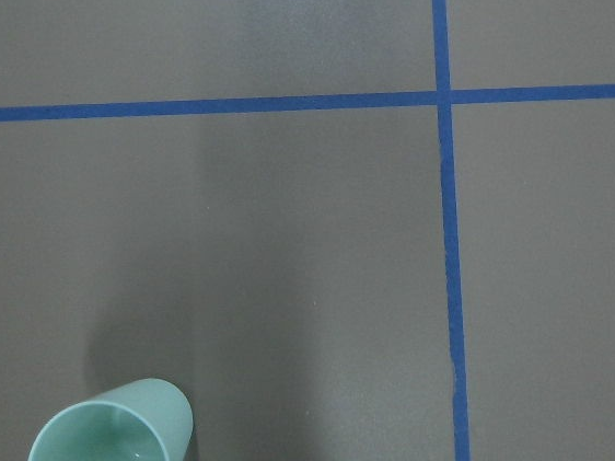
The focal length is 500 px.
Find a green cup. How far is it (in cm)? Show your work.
Pixel: (114, 426)
Endpoints: (49, 419), (193, 419)
Apparent size = 193 - 49 = 144 px
Physical size: about 9.0 cm
Distance from the camera = focal length * physical size / apparent size = 500 * 9.0 / 144 = 31.2 cm
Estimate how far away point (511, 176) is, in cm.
36.0
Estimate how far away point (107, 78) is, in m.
0.366
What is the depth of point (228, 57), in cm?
36.7
